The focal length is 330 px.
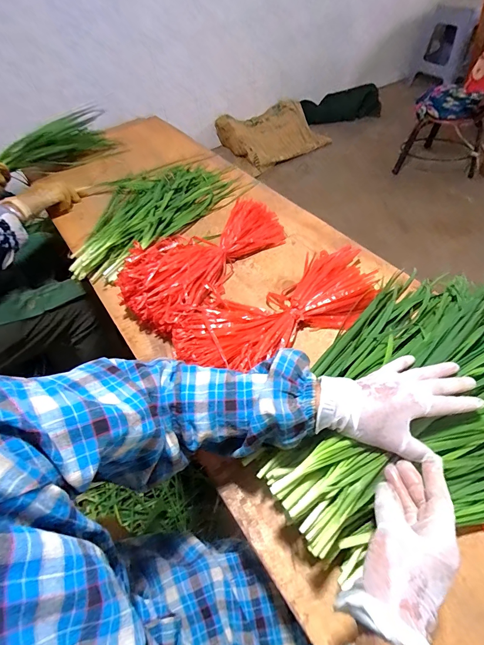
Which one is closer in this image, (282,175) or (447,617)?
(447,617)

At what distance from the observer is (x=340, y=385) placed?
340 millimetres

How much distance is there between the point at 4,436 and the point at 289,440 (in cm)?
22.9

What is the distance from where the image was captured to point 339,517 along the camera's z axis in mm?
303

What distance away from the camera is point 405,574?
23.6 centimetres

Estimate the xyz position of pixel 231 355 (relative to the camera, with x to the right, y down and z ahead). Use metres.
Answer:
(-0.015, 0.046, 0.475)

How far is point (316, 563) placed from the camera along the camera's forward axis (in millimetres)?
356

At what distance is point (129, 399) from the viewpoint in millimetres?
303

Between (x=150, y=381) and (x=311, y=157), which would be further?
(x=311, y=157)

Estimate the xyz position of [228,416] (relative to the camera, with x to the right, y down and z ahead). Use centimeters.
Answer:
(-1.3, 9.2, 32.8)

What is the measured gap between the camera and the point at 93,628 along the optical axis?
0.688ft

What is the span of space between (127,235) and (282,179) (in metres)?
1.301

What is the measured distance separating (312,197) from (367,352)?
1288 mm

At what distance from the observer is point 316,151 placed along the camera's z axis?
1892mm

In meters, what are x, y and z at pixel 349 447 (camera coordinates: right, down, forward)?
(0.107, 0.124, 0.332)

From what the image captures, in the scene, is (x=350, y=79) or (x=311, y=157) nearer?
(x=311, y=157)

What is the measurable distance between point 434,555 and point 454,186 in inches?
70.96

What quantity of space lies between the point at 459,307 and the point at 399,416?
222mm

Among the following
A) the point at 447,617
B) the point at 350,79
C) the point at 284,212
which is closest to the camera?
the point at 447,617

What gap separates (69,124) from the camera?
82.6cm

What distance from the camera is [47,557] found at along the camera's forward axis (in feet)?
0.640

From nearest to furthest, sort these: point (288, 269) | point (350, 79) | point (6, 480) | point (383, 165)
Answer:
point (6, 480), point (288, 269), point (383, 165), point (350, 79)

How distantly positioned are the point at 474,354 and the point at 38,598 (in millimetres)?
455
